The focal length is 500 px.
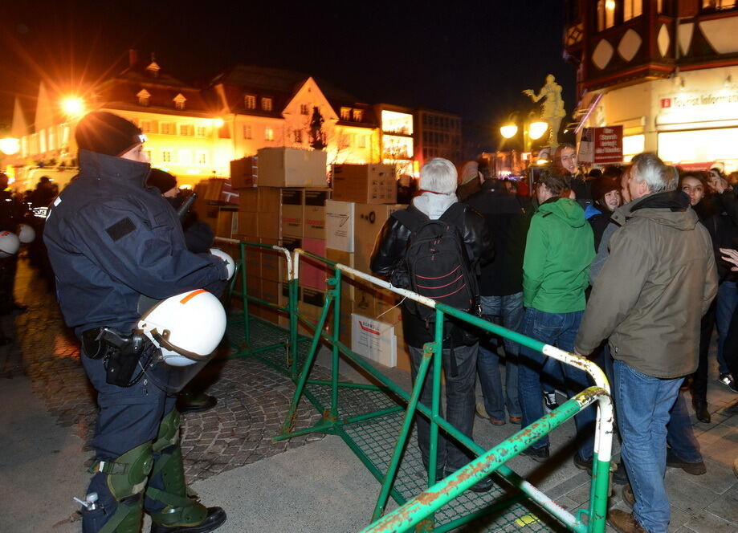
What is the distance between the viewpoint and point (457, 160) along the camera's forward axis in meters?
72.2

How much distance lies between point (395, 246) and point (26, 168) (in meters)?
28.3

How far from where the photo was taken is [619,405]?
2953 mm

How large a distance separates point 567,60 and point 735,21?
7.51 m

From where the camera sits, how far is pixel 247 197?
820 centimetres

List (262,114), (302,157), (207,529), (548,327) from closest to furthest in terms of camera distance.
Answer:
(207,529), (548,327), (302,157), (262,114)

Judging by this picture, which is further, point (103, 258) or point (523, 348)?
point (523, 348)

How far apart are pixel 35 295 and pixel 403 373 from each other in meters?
8.83

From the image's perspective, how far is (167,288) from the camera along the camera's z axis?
240cm

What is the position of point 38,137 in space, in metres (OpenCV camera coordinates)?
(-21.79, -8.49, 33.09)

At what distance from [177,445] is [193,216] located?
2146 mm

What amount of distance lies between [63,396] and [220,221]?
4682 millimetres

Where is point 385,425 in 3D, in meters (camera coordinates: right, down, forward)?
(0.15, 1.41, 4.46)

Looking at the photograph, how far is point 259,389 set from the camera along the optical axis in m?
5.33

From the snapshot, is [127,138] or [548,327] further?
[548,327]

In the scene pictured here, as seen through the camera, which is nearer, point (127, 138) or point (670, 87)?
point (127, 138)

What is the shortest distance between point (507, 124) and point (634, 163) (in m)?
11.9

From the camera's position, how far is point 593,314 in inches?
110

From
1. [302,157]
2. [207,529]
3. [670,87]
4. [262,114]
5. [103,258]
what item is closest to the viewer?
[103,258]

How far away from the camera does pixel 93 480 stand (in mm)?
2492

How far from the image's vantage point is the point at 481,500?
3342mm

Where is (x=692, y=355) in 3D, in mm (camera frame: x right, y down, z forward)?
(1800, 493, 2795)

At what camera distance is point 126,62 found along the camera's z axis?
149 feet
